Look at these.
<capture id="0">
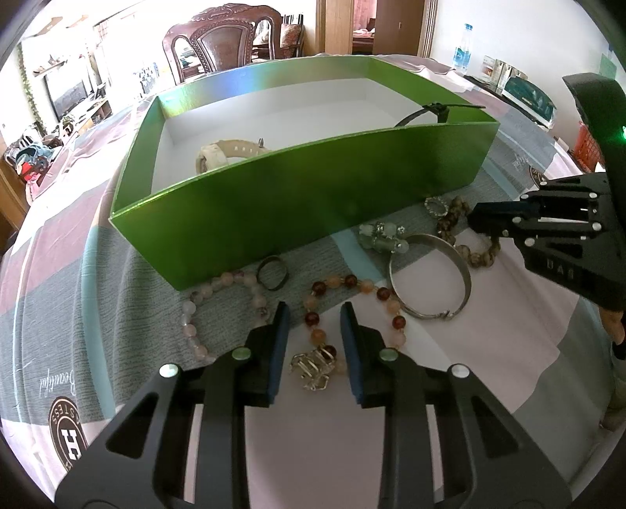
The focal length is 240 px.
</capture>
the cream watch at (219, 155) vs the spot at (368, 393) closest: The spot at (368, 393).
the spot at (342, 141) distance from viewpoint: 4.0 inches.
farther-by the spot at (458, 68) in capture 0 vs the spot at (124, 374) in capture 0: 19.6 inches.
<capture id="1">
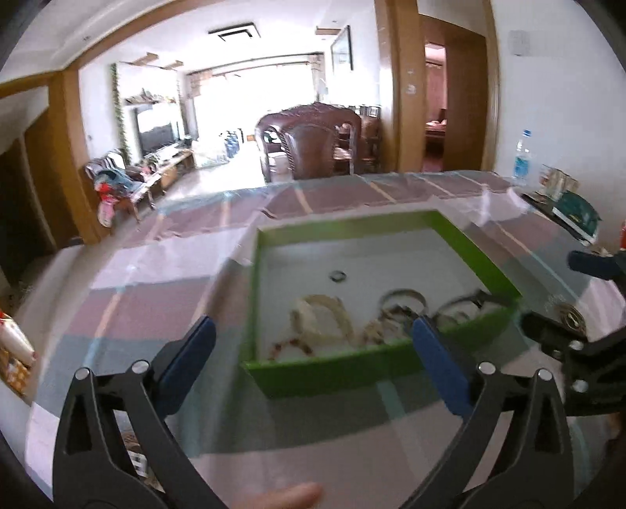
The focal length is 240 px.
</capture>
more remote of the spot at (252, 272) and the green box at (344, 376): The spot at (252, 272).
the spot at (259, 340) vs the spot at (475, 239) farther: The spot at (475, 239).
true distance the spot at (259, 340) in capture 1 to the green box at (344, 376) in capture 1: 4.3 inches.
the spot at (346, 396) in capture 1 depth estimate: 7.7 inches.
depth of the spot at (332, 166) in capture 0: 4.4 inches.
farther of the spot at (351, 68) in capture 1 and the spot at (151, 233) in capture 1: The spot at (351, 68) in capture 1.
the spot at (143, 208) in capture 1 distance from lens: 106.2 inches.
